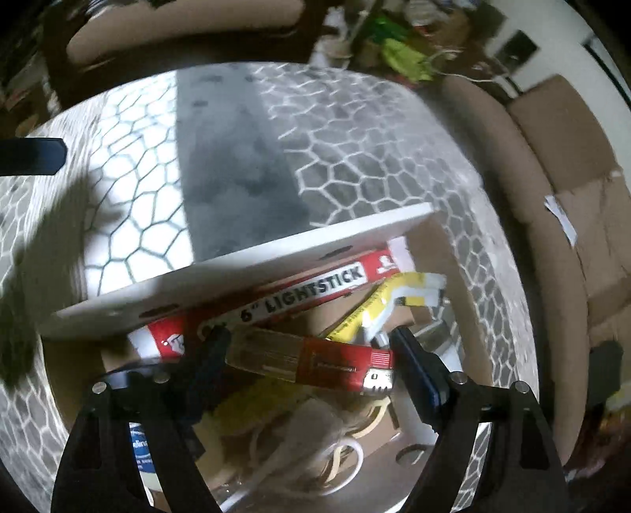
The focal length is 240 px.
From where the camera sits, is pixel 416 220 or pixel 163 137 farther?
pixel 163 137

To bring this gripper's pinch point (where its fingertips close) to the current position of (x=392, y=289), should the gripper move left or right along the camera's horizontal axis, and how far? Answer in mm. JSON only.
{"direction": "right", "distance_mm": 60}

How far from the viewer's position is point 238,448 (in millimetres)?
124

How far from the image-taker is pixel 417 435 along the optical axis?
0.132m

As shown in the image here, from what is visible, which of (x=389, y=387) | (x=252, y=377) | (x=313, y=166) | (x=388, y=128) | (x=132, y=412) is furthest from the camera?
(x=388, y=128)

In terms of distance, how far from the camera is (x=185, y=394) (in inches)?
2.56

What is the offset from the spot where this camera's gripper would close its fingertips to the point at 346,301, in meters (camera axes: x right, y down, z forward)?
(0.026, -0.007, 0.049)

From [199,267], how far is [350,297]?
0.116m

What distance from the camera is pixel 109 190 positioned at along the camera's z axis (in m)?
0.146

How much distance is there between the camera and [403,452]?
0.137m

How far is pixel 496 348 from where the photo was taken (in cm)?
22.7

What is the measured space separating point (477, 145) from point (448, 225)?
0.660 m

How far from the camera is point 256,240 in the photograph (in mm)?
176

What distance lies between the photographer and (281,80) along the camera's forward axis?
243mm

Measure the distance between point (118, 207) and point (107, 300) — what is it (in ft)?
0.371

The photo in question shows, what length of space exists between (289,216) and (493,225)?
1.027 feet

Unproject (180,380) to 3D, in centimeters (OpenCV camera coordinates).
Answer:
(-4.6, 4.2, 7.0)

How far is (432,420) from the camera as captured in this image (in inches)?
2.49

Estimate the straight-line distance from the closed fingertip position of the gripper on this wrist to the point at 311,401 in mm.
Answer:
53

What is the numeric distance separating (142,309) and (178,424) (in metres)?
0.064

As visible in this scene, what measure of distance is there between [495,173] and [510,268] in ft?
1.755

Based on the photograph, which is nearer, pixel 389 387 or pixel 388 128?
pixel 389 387

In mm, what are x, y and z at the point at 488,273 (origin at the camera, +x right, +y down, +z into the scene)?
(235, 15, 256)

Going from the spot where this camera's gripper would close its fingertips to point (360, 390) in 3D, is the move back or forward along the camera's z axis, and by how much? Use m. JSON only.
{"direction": "back", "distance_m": 0.032}

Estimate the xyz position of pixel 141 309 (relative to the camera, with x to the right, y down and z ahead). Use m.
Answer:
(-0.081, 0.023, 0.095)

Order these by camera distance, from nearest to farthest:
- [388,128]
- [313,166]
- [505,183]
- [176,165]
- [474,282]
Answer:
1. [176,165]
2. [313,166]
3. [474,282]
4. [388,128]
5. [505,183]

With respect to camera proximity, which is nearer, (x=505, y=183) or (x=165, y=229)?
(x=165, y=229)
